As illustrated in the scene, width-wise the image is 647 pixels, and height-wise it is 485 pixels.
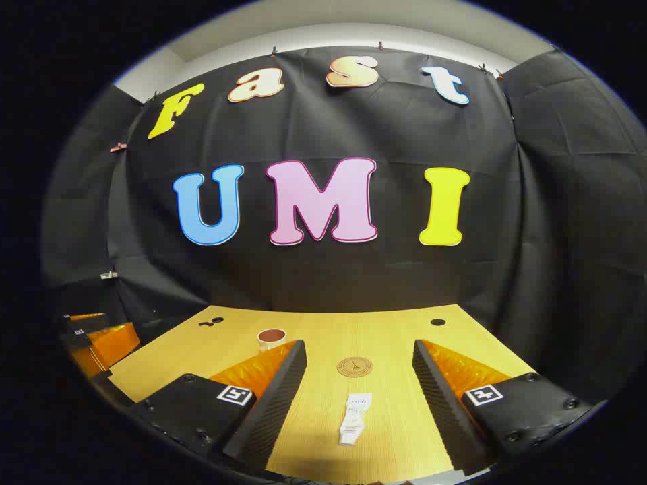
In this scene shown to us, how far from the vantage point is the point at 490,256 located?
67.2 centimetres

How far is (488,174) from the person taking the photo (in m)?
0.613

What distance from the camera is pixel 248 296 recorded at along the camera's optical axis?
2.777 ft

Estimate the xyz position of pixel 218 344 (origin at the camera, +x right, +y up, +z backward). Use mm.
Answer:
(-371, -379, -598)

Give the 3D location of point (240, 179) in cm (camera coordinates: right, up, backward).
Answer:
(-30.4, 25.4, -71.5)

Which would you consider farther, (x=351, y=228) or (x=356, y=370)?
(x=351, y=228)

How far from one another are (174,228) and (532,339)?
1515 millimetres

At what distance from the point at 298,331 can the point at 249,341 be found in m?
0.181

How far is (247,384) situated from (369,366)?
49.6 cm

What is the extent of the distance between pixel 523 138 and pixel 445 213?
0.565 meters

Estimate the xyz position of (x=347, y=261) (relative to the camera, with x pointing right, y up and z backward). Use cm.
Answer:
(8.3, -7.4, -75.2)

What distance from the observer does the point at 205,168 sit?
2.298 ft

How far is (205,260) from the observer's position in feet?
2.644

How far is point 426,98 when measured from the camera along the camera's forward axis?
0.583 metres

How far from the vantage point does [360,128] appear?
2.105ft

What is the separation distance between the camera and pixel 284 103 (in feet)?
2.109

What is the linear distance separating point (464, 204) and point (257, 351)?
2.952 ft

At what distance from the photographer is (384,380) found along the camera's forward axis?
1.302 ft

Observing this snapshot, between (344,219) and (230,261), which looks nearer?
(344,219)

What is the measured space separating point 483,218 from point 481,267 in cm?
22.3

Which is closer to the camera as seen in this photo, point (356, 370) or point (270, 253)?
point (356, 370)
